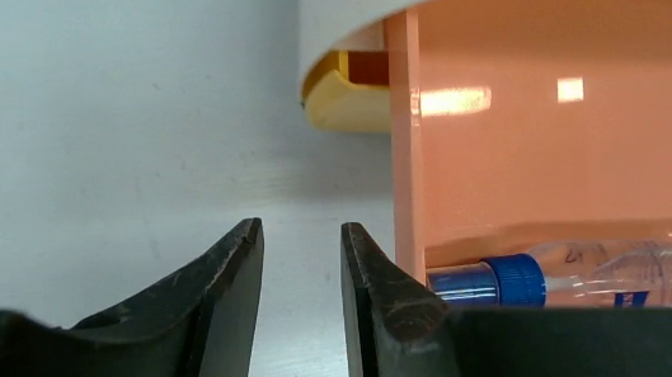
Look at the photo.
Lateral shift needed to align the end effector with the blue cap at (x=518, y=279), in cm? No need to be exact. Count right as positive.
8

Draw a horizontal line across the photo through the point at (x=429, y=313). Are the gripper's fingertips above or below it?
above

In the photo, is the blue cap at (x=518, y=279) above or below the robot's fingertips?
below

